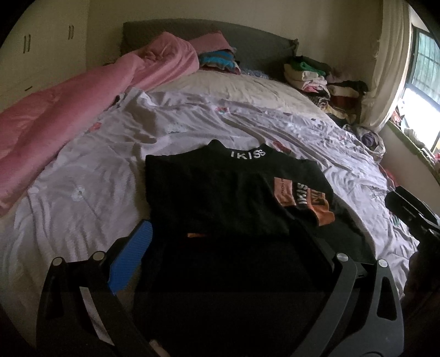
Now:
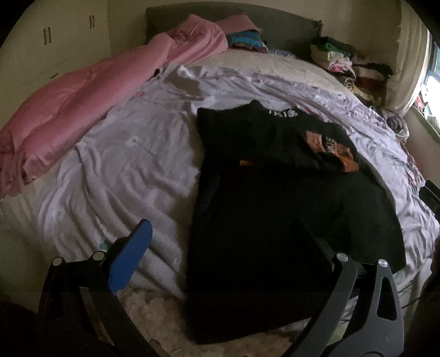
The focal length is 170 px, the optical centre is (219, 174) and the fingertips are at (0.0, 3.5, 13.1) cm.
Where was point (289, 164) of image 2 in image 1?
[250, 232]
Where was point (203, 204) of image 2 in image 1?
[146, 285]
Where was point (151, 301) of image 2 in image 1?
out of view
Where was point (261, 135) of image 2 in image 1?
[218, 192]
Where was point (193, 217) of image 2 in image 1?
[135, 300]
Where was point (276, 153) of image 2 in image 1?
[234, 219]
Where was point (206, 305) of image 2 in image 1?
out of view
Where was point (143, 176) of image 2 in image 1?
[87, 243]
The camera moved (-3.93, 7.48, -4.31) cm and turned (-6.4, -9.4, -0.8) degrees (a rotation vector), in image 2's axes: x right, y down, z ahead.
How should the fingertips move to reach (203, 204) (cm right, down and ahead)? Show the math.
In image 1: (146, 285)
Lens distortion: too large to triangulate
Depth by eye ≈ 20.4 cm
Right of the camera = (x − centre x) × depth / focal length = (203 − 219) × 20.4 / 170 = -1.9 cm
Down from the camera = (y − centre y) × depth / focal length = (204 − 174) × 20.4 / 170 = 3.6 cm
Offset = (right, down, depth) − fingertips = (-1.9, 3.6, 20.4) − (0.0, 3.5, 13.1) = (-1.9, 0.1, 7.3) cm
Would the fingertips close on that exact spot? no
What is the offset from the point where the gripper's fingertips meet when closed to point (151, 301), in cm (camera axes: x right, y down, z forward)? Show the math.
In image 1: out of view, so can't triangulate
Depth by eye ≈ 14.2 cm
Right of the camera ≈ -7.8 cm
Down from the camera ≈ 14.5 cm
Offset = (right, down, depth) − fingertips = (-7.8, 14.5, 14.2) − (0.0, 3.5, 13.1) = (-7.8, 11.0, 1.1) cm
Would the fingertips close on that exact spot? no
